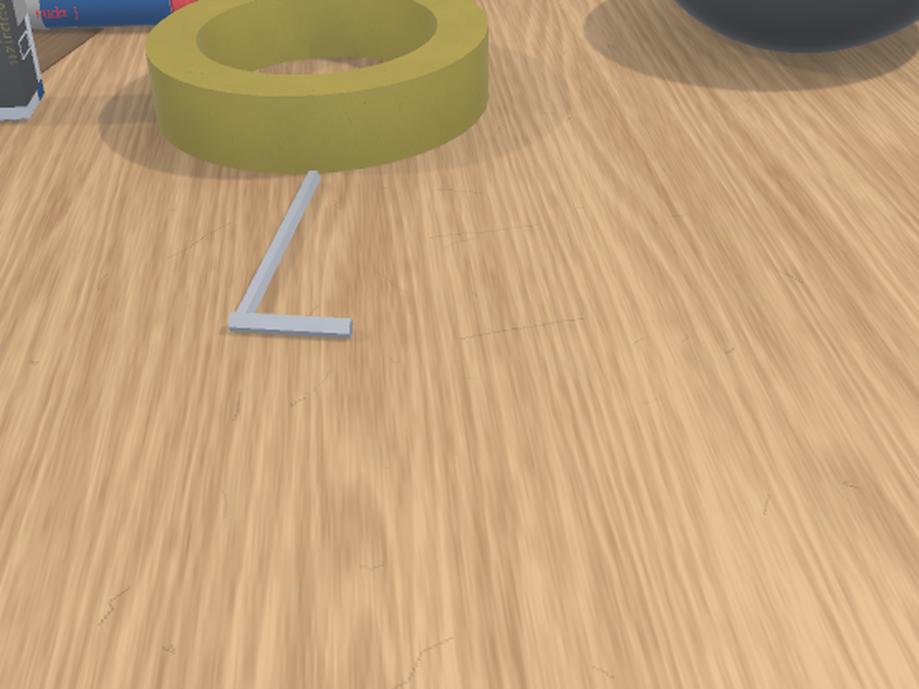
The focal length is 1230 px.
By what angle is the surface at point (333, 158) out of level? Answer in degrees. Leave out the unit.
90
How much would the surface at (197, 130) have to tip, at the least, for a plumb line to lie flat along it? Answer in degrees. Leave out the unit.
0
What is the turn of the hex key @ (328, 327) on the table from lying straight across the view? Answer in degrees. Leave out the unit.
83
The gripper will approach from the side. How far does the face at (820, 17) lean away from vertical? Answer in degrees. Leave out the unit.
33
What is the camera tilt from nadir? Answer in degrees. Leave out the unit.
56
